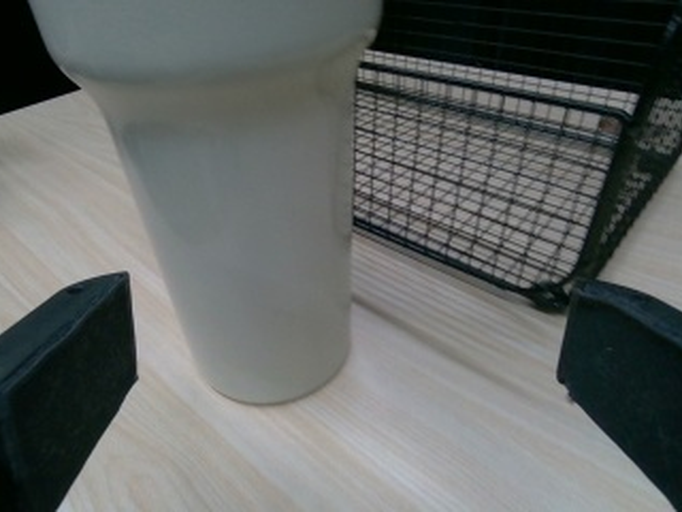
**What's the spatial distance between pixel (x=559, y=278) and pixel (x=450, y=472)? (Unit: metres)**
0.128 m

**What's the spatial distance between pixel (x=54, y=429) and pixel (x=553, y=451)? (Unit: metres)**
0.182 m

**What's the spatial distance between pixel (x=433, y=376) and pixel (x=199, y=178)? (Unit: metres)**
0.141 m

**Looking at this photo, what's the depth of pixel (x=553, y=451)? (Unit: metres)**
0.187 m

**How far is pixel (x=175, y=259) from me, looking through this camera? (Unit: metres)**
0.155 m

**how much further is pixel (x=559, y=278) than pixel (x=433, y=376) from the cam
(Unit: metres)**
0.043 m

**Which is farther from the spot the photo was taken from, pixel (x=54, y=429) or pixel (x=450, y=472)?**
pixel (x=450, y=472)

